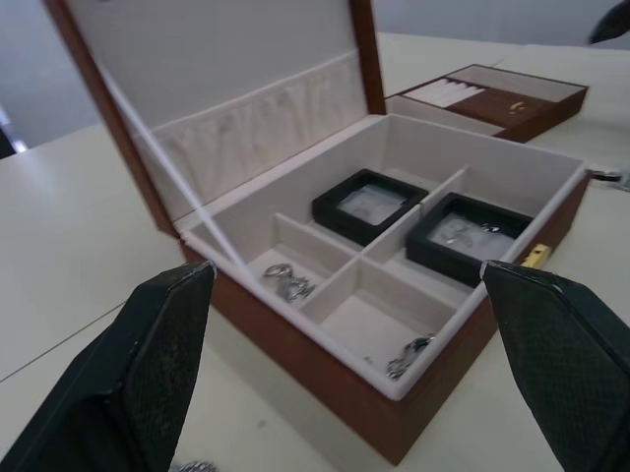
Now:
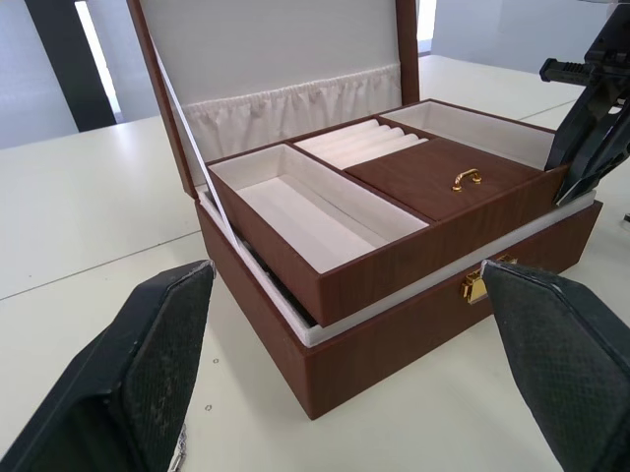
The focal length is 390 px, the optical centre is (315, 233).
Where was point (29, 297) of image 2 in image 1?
out of view
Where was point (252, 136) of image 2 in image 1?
[225, 153]
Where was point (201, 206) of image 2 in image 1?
[188, 246]
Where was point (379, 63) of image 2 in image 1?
[339, 51]
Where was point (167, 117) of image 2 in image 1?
[127, 147]
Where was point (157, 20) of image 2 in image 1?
[96, 32]
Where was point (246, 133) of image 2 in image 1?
[218, 151]
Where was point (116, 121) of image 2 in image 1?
[11, 144]
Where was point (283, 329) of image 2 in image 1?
[361, 384]
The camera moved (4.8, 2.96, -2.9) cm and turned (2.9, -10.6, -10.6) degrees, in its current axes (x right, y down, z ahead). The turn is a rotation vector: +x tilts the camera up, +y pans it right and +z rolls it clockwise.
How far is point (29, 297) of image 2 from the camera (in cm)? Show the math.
Same point in image 1: out of view, so can't triangulate
Depth ≈ 28.4 cm
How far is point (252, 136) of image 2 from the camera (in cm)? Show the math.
Same point in image 1: (225, 153)
Lens distortion: small
With the camera's turn undone = (225, 153) rotated by (-2.9, 10.6, 10.6) degrees = (313, 167)
Shift in x = 313 - 252 = 61 px
Pixels from centre = 313 - 315 = -2 px
Depth = (focal length × move right - pixels from centre × move ahead) / shift = (390 × 4.8 - (-2) × (-2.9)) / 61 = (1872 - 5.8) / 61 = 1866.2 / 61 = 30.6 cm
